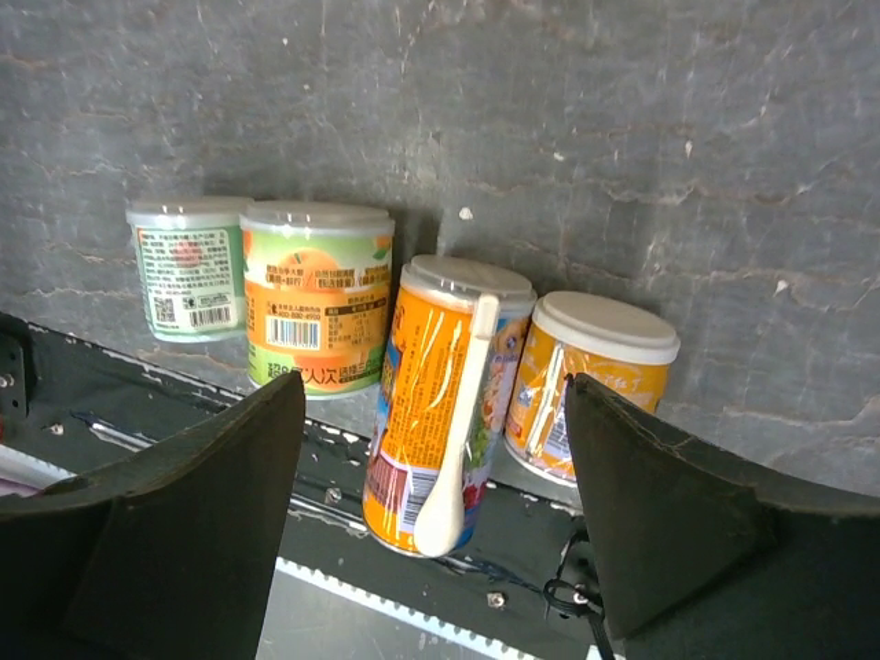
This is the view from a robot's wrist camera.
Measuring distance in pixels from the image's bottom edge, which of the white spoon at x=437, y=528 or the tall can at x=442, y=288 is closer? the white spoon
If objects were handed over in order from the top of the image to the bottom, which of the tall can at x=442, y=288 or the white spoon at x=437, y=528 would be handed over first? the tall can
